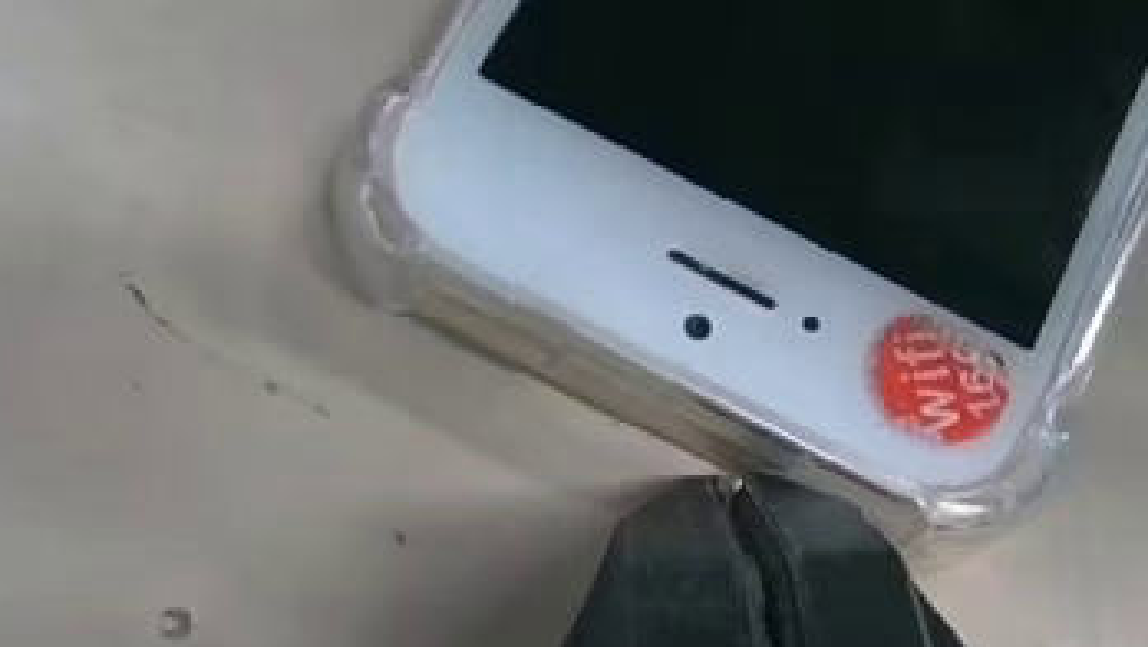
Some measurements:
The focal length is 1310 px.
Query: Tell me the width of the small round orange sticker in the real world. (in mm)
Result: ~11mm
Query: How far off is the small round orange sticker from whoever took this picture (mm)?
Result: ~102mm
